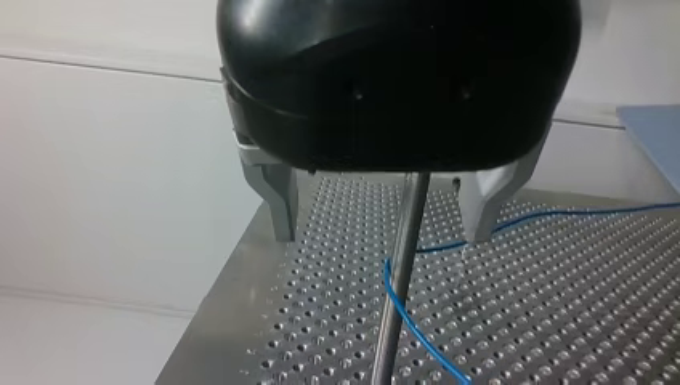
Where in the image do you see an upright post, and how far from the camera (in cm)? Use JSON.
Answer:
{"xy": [406, 241], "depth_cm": 24.0}

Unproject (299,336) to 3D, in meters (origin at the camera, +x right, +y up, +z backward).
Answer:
(-0.033, -0.092, -0.348)

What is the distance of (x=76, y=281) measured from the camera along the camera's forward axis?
4.577 ft

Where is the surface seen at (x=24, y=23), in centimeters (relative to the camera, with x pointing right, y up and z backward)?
(-77.5, 44.6, -117.5)

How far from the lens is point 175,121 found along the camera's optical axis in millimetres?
1191

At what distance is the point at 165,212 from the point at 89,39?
0.456m

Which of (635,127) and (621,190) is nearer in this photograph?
(635,127)

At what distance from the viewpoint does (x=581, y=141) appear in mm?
1134

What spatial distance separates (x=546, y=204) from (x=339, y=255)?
0.350 meters

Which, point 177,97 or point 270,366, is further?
point 177,97

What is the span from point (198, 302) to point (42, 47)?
762mm

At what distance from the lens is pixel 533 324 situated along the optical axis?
0.396 metres

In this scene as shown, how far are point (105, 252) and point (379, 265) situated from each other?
3.747 ft

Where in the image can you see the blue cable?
[398,308]

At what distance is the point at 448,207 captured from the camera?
0.614 m

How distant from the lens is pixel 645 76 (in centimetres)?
110.6

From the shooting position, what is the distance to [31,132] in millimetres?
1217

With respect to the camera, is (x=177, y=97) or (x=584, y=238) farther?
(x=177, y=97)

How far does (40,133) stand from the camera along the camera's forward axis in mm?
1219
